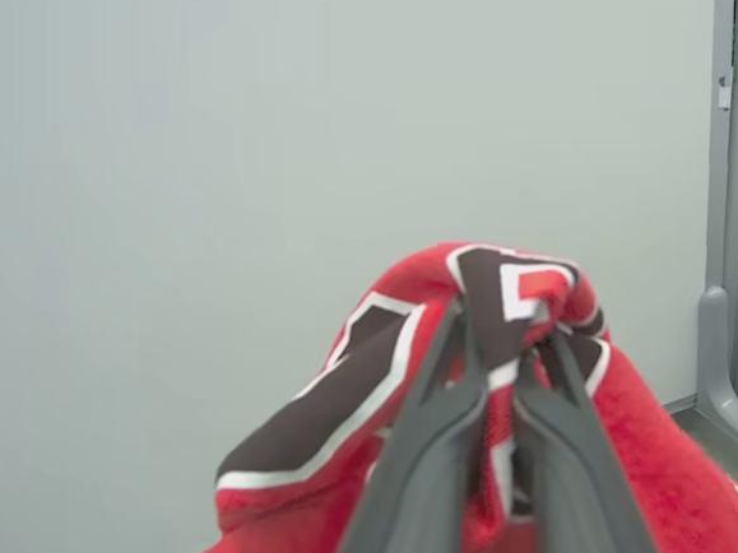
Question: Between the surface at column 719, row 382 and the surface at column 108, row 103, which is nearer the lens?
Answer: the surface at column 108, row 103

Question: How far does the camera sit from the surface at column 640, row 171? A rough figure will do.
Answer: 66 cm

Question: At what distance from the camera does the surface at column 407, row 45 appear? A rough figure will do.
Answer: 56 cm

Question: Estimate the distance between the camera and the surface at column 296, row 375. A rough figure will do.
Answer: 64 cm

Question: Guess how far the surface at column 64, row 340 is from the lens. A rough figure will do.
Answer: 58 cm

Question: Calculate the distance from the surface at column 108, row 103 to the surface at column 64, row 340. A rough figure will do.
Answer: 21 cm

